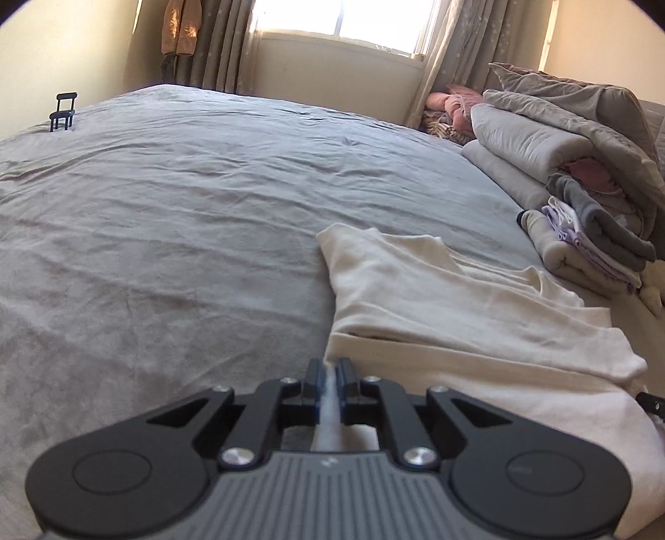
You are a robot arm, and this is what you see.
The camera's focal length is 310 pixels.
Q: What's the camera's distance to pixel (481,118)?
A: 84.4 cm
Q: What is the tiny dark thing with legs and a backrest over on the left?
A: A miniature chair
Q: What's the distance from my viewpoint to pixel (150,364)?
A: 14.4 cm
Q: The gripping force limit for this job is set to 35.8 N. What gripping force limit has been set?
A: 35.8 N
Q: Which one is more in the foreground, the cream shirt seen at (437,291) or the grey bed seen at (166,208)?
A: the cream shirt
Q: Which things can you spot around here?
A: Bed, cream garment, folded bedding, tiny chair, curtains, window, gripper
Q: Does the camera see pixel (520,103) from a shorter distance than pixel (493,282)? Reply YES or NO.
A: NO
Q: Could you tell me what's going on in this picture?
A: A black gripper is at a cream garment lying on a grey-sheeted bed, with piled bedding to the right and a bright curtained window behind.
